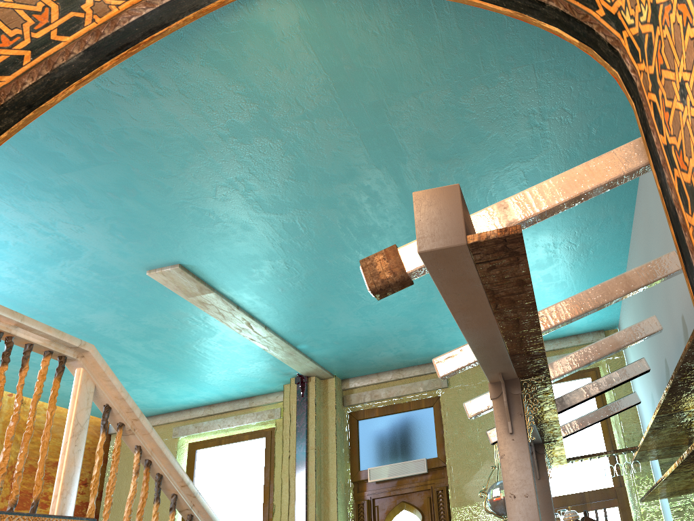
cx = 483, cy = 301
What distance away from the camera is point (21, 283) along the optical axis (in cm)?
556

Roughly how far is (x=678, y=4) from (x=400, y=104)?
2857 millimetres

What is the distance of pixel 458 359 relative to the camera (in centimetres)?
362

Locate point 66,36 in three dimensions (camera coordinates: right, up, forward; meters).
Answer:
(-2.14, 1.33, 2.91)

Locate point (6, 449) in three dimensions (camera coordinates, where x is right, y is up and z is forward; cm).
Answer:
(-275, -85, 332)

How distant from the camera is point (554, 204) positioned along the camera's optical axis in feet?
7.99

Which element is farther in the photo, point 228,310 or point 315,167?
point 228,310

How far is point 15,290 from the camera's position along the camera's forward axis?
5662 mm

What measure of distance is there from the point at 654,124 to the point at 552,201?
509 millimetres

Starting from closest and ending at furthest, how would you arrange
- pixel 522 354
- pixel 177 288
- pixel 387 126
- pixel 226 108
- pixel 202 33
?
pixel 522 354, pixel 202 33, pixel 226 108, pixel 387 126, pixel 177 288

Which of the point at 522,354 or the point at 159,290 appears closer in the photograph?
the point at 522,354

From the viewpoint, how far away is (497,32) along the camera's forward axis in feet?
12.3

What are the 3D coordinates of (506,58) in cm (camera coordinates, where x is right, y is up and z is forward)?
(11, 166, 394)

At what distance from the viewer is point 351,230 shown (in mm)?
5537

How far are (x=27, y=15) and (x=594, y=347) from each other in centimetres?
402

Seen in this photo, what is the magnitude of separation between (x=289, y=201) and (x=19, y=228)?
2.21 metres

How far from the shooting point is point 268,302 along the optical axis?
6.62 m

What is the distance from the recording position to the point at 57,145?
4.07m

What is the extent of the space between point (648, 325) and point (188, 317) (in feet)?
16.9

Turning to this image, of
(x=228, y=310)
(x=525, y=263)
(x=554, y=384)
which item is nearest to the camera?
(x=525, y=263)

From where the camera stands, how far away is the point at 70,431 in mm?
3754

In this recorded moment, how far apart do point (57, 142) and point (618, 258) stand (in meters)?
5.40
